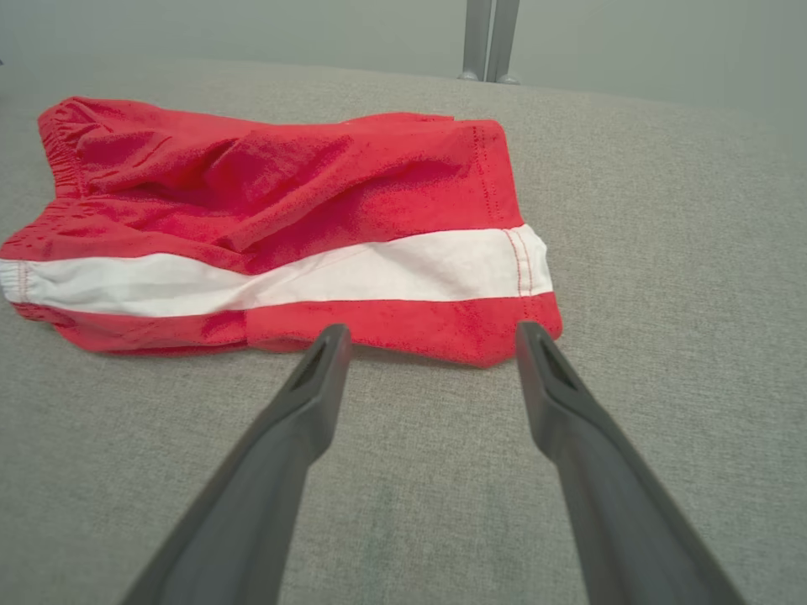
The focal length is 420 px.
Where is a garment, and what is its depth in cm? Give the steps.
Pixel: (282, 193)
Edge pixels: (30, 222), (547, 247)
Span in the image = sqrt((547 - 30)**2 + (247 - 222)**2) = 518 px
Real span ~ 29.1 cm
Distance = focal length * real span / span in the image = 420 * 29.1 / 518 = 23.6 cm
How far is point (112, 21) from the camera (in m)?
0.717
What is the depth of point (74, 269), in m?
0.207
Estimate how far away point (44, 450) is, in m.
0.205
